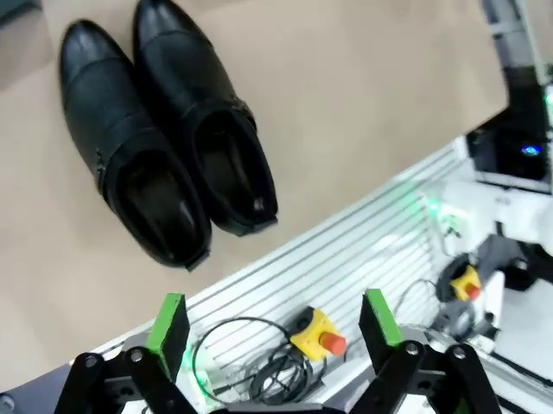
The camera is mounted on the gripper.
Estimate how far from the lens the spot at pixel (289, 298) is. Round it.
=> 0.58 m
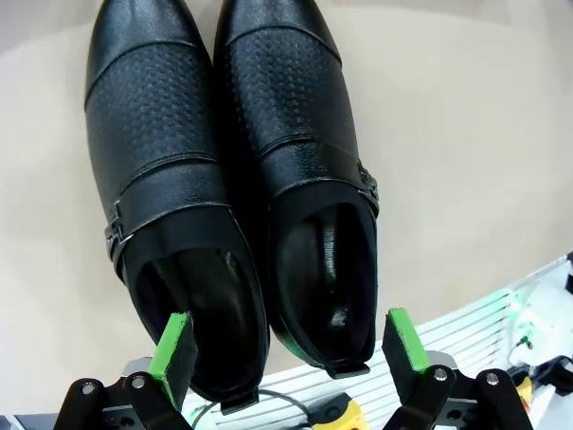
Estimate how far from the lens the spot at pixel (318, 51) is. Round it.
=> 0.19 m
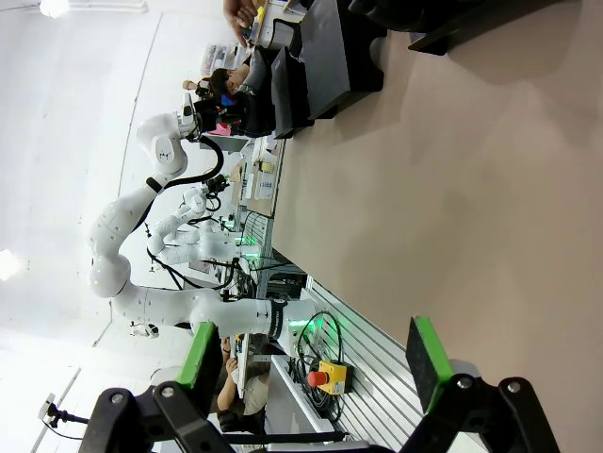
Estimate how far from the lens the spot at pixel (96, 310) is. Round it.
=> 4.35 m
